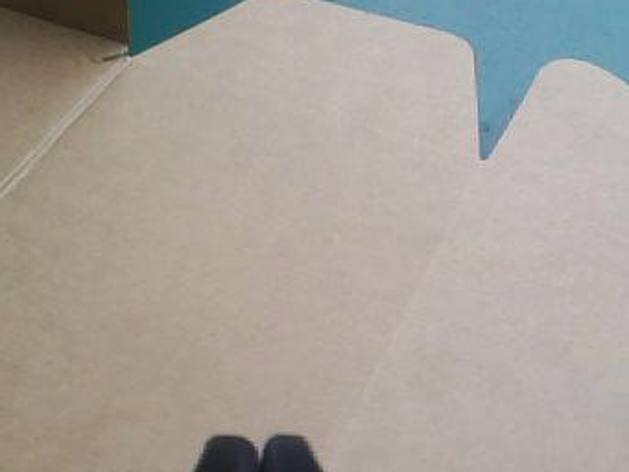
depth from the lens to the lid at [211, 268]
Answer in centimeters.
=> 36.9
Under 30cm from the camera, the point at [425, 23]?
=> No
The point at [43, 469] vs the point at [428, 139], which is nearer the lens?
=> point at [43, 469]
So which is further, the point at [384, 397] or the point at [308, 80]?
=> point at [308, 80]
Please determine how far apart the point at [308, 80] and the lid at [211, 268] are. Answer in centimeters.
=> 14.3
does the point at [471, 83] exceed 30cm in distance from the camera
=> Yes
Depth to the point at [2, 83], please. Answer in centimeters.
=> 44.8
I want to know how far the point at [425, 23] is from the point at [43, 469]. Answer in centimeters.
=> 33.6
